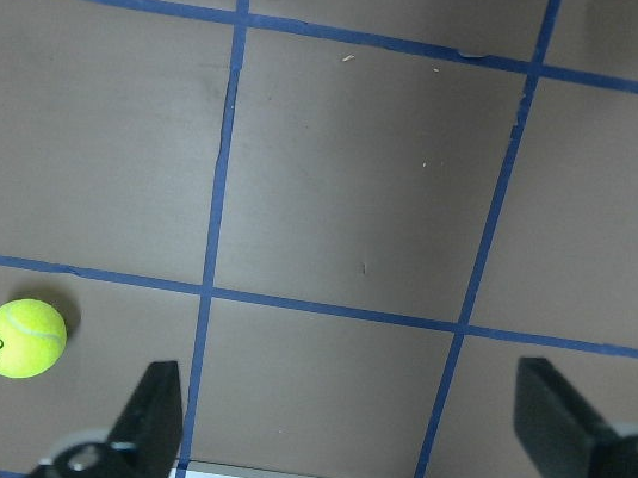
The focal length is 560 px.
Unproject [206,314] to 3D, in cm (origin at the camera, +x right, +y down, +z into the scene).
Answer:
(-10.4, 7.0, 51.7)

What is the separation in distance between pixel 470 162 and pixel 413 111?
0.220 ft

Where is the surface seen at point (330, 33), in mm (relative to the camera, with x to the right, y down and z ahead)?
(9, -163, 441)

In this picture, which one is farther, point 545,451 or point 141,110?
point 141,110

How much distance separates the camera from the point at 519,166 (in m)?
0.480

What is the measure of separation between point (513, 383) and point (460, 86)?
0.291 meters

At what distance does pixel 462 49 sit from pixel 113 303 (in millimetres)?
376

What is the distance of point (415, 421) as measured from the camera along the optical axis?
22.07 inches

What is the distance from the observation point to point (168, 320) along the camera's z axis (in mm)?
518

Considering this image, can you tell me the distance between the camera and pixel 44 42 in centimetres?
43.7

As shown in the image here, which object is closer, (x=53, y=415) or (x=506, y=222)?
(x=506, y=222)

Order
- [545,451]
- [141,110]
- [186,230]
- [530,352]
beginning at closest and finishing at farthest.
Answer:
[545,451], [141,110], [186,230], [530,352]

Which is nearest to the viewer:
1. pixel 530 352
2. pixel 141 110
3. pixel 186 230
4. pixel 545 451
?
pixel 545 451

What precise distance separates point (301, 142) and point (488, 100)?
0.520ft

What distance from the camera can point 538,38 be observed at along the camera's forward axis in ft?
1.468

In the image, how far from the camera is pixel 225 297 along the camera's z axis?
51.3 cm

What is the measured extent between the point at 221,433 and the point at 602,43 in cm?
49.3

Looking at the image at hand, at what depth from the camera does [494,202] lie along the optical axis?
0.490 m

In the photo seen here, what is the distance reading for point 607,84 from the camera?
1.509 feet

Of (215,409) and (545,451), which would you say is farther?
(215,409)

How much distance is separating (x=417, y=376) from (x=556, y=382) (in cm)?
43.0

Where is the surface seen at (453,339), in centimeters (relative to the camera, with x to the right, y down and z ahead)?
(12.7, 9.5, 53.2)

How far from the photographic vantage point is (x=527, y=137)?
472 mm
